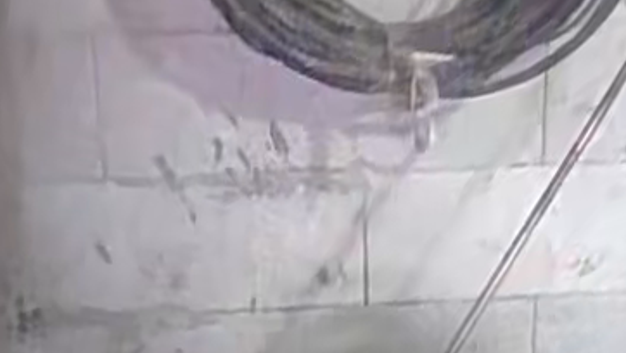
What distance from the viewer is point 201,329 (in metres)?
1.54

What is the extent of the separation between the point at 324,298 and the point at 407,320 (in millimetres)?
116

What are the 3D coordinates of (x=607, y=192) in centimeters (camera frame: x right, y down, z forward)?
(39.3, 2.2, 150.8)

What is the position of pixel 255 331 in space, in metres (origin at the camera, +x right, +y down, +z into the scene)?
(-0.077, 0.207, 1.547)

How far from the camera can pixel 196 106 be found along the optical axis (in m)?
1.38

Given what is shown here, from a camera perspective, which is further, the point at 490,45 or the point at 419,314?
the point at 419,314

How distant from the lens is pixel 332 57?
1372mm

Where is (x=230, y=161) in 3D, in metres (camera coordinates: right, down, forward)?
(-0.102, -0.018, 1.451)

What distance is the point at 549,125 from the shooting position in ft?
4.67

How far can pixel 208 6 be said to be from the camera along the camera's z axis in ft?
4.32

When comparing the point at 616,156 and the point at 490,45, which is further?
the point at 616,156

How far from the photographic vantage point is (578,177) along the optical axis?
1.49 meters

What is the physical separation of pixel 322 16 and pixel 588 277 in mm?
523

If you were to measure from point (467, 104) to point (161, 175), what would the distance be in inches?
15.40

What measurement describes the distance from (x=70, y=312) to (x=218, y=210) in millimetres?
246

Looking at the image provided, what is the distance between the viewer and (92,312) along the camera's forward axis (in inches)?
60.24

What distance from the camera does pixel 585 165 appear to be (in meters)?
1.50

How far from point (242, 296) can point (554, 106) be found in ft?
1.56

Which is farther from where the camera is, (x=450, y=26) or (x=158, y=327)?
(x=158, y=327)

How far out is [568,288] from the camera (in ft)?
5.11

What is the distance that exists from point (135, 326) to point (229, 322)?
0.397 feet
